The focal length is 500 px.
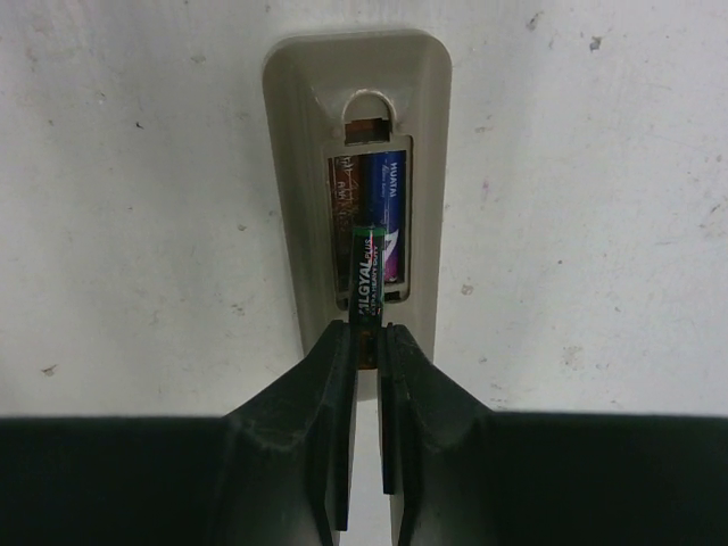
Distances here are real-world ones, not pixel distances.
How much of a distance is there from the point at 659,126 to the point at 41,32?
0.186 metres

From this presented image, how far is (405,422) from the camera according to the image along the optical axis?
7.9 cm

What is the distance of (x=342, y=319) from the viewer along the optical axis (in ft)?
0.531

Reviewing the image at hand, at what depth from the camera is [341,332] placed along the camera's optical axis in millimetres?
133

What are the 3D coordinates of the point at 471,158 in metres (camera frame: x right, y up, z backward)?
(0.035, 0.037, -0.161)

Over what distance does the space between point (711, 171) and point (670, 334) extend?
90mm

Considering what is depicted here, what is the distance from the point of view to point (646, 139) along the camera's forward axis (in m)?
0.169

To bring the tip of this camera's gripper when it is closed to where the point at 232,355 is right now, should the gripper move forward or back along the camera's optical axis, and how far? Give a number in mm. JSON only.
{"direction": "forward", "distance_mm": 41}

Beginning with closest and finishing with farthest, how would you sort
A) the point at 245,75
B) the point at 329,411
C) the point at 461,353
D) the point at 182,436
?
the point at 182,436 < the point at 329,411 < the point at 245,75 < the point at 461,353

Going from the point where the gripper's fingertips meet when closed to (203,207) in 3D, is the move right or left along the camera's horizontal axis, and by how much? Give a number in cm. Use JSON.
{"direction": "left", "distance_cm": 5.0}

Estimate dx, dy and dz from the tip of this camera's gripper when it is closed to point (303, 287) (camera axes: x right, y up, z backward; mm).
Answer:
(-20, 14, -6)

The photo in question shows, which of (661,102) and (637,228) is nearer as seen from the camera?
(661,102)

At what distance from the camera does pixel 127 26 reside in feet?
0.400

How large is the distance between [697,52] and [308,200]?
0.437 ft

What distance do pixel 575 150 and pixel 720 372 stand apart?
0.186 m

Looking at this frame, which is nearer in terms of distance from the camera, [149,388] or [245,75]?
[245,75]

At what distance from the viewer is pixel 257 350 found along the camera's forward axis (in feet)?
0.627

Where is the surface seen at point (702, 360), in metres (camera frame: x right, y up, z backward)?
(0.179, -0.046, -0.254)

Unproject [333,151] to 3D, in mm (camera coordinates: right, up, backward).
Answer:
(-8, 31, -128)

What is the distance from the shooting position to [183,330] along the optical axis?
0.179 m

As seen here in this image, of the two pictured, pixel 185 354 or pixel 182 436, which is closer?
pixel 182 436

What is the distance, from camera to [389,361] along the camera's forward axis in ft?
0.366

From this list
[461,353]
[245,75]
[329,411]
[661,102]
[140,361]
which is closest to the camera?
[329,411]

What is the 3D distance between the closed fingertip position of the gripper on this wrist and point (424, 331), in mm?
33

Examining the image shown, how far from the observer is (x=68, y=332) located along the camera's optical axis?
6.70 inches

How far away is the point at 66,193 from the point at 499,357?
0.581 ft
